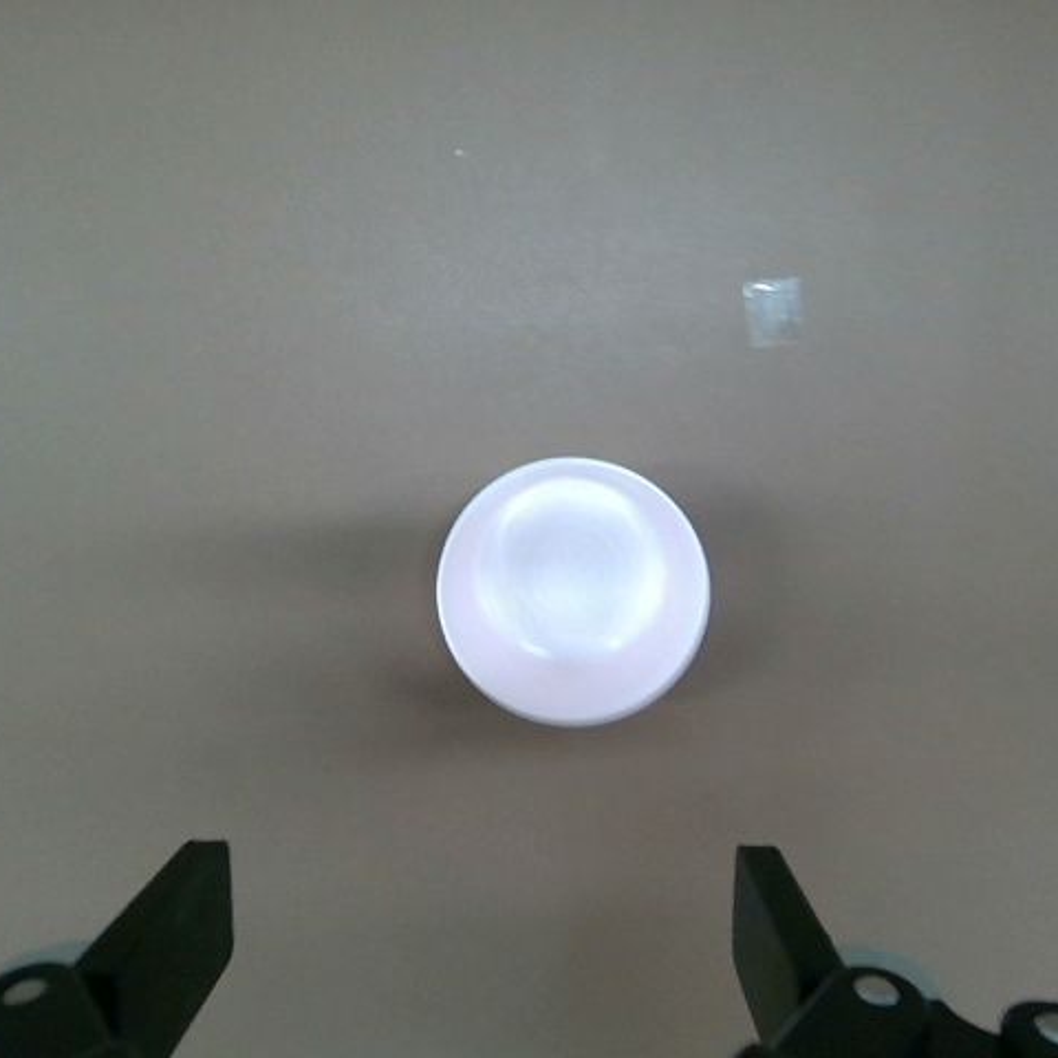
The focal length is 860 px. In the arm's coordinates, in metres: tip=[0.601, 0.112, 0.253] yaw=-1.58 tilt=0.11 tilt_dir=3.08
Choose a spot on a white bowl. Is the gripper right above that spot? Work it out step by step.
White bowl: at (574, 574)
Going straight down, the gripper lands at: (522, 560)
Offset right in the image ~ 0.025 m
Offset up in the image ~ -0.007 m
Image right, in the arm's axes = (cos(yaw), sin(yaw)) = (cos(-1.58), sin(-1.58)) = (-0.009, -1.000)
Image up, in the arm's axes = (-sin(yaw), cos(yaw)) = (1.000, -0.009)
Move = offset right * image right + offset up * image up = 0.025 * (-0.009, -1.000) + (-0.007) * (1.000, -0.009) = (-0.007, -0.025) m
New position = tip + move = (0.601, 0.112) + (-0.007, -0.025) = (0.594, 0.087) m
Distance to move = sqrt((-0.007)**2 + (-0.025)**2) = 0.026 m
Lined up (within 0.02 m)? 0.026 >= 0.02, so no
